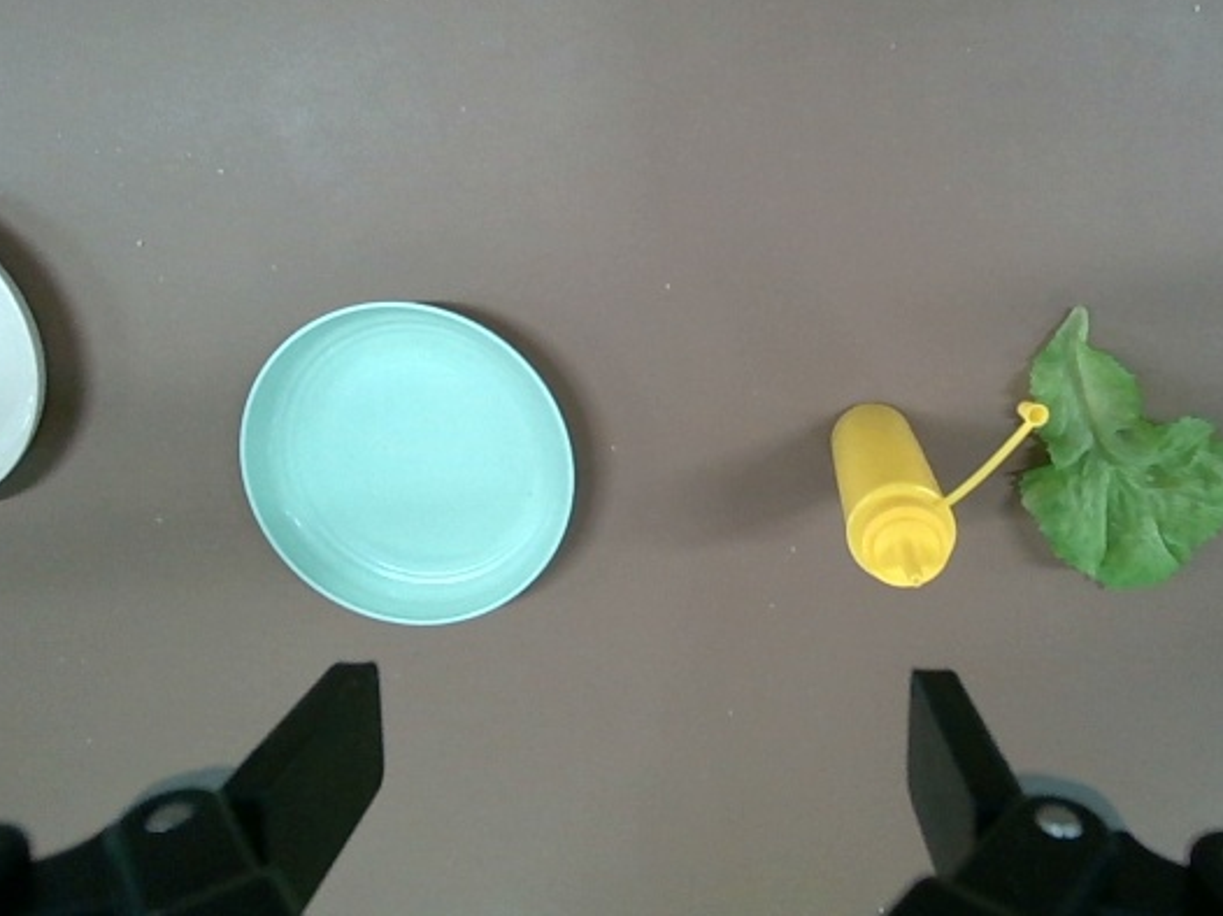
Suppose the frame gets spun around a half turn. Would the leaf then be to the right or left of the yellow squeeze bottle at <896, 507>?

Left.

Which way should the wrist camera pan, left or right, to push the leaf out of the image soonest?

Left.

